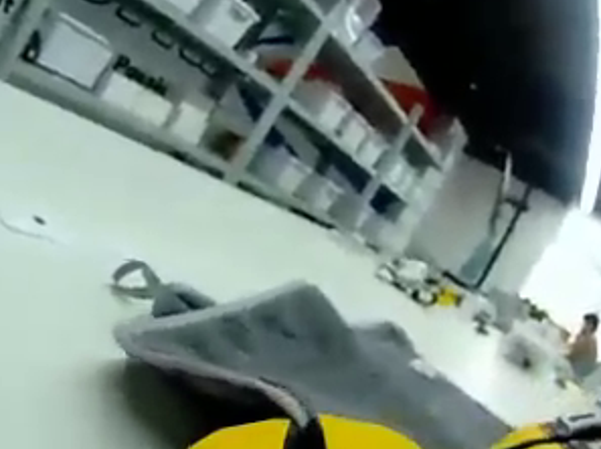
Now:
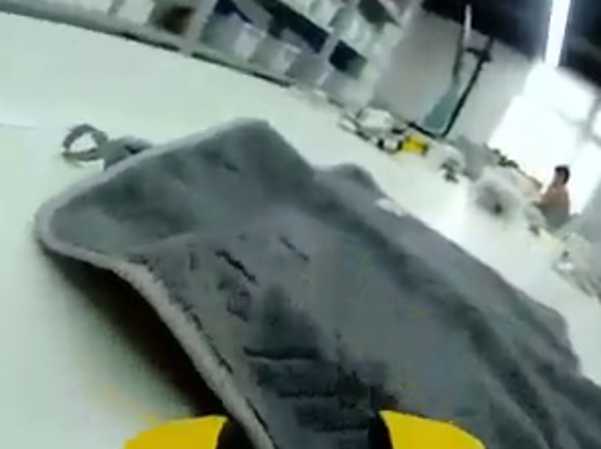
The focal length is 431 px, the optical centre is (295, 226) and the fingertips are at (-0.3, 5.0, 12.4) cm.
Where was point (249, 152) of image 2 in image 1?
[303, 319]
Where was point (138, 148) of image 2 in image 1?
[196, 302]
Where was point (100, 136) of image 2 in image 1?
[151, 276]
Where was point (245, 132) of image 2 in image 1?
[299, 298]
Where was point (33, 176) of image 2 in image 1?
[81, 306]
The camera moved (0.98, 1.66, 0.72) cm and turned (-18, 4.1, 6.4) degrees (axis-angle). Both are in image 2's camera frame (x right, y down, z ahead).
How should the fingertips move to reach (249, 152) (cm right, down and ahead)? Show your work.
In image 1: (303, 319)
Lens distortion: too large to triangulate
Depth ≈ 26.6 cm
Right of the camera = (x - centre x) · depth / focal length = (249 - 295) · 26.6 / 431 = -2.8 cm
Down from the camera = (y - centre y) · depth / focal length = (152 - 226) · 26.6 / 431 = -4.6 cm
From the fingertips = (right, down, depth) - fingertips = (-2.8, -4.6, 26.6) - (-0.3, 5.0, 12.4) = (-2.5, -9.6, 14.2) cm
Between the fingers? no
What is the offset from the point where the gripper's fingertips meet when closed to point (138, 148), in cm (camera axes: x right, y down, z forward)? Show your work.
In image 1: (196, 302)
Lens distortion: too large to triangulate
Depth ≈ 23.3 cm
Right of the camera ≈ -9.0 cm
Down from the camera ≈ -4.5 cm
From the fingertips = (right, down, depth) - fingertips = (-9.0, -4.5, 23.3) - (-0.3, 5.0, 12.4) = (-8.7, -9.5, 10.9) cm
Between the fingers? no
